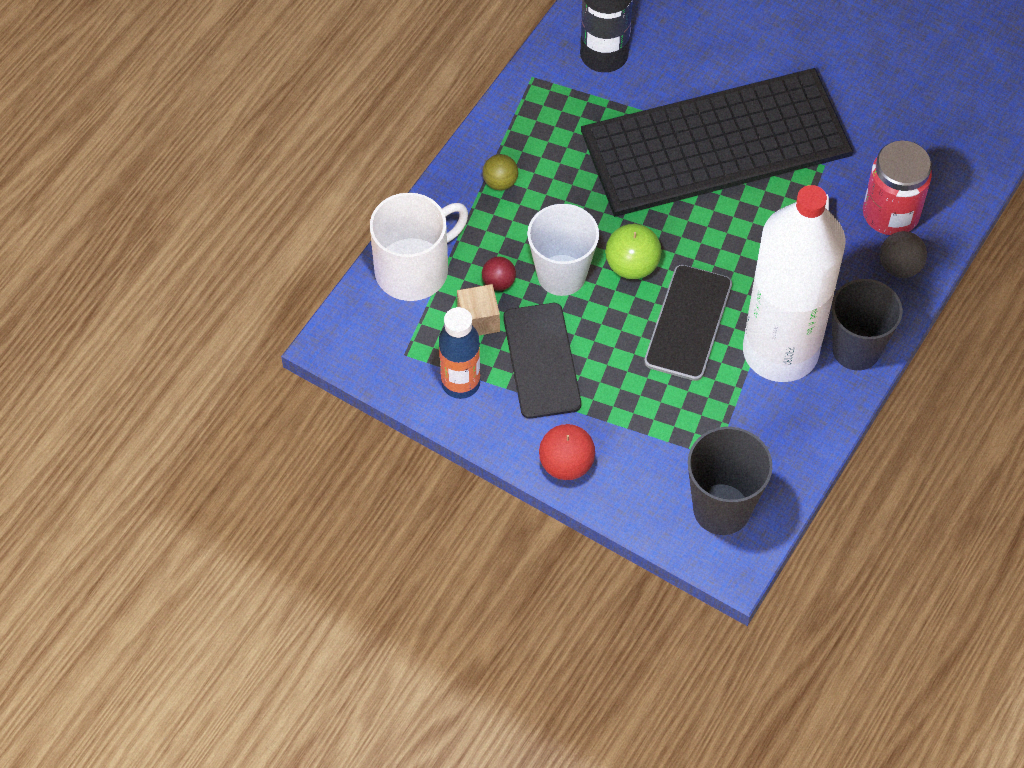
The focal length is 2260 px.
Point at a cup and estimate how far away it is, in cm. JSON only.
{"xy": [562, 247], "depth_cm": 263.7}
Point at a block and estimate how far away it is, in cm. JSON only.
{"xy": [481, 308], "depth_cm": 256.9}
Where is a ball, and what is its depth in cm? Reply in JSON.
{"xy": [499, 273], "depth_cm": 259.7}
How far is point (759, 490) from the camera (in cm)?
238.1
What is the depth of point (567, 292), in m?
2.618
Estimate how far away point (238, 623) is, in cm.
327.2
